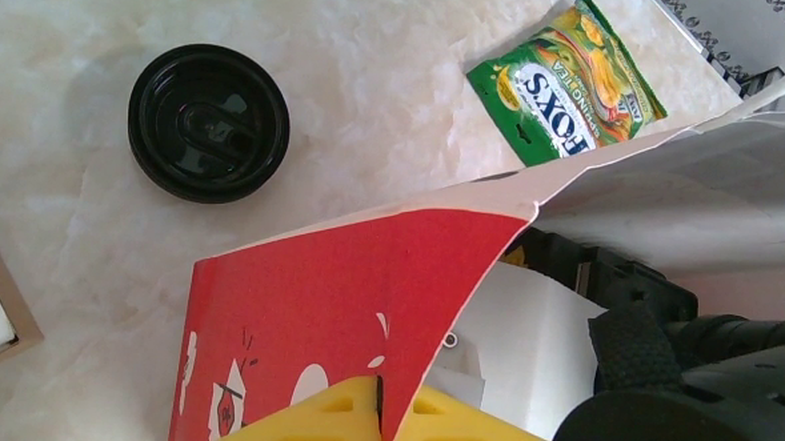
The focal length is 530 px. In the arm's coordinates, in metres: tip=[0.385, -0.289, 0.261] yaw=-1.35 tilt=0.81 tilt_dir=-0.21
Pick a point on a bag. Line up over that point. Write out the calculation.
Bag: at (323, 292)
Where the gripper would land: (216, 370)
Offset right in the image ≈ -0.005 m (measured parallel to the ground, though from here the point appears right of the landing spot)
Offset up in the image ≈ 0.023 m
Image right, in the arm's axes = (cos(yaw), sin(yaw)) = (cos(-1.35), sin(-1.35)) = (0.219, -0.976)
Image up, in the arm's axes = (-sin(yaw), cos(yaw)) = (0.976, 0.219)
Move = offset right × image right + offset up × image up = -0.005 × (0.219, -0.976) + 0.023 × (0.976, 0.219) = (0.021, 0.010) m
Target = tip + move = (0.385, -0.289) + (0.021, 0.010) = (0.406, -0.279) m
Length of the move = √(0.021² + 0.010²) = 0.023 m
Already lined up (within 0.02 m)? 0.023 ≥ 0.02, so no
